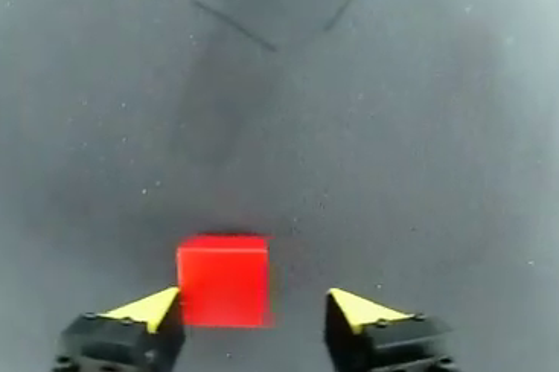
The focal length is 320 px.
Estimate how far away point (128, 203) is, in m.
0.14
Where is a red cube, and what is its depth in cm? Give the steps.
Location: (224, 269)
Edge pixels: (178, 282), (267, 282)
Size in pixels = 267 - 178 = 89 px
Actual size ≈ 3.0 cm
Depth = focal length * actual size / size in pixels = 320 * 3.0 / 89 = 10.8 cm
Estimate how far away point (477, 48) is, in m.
0.14
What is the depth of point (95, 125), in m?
0.14
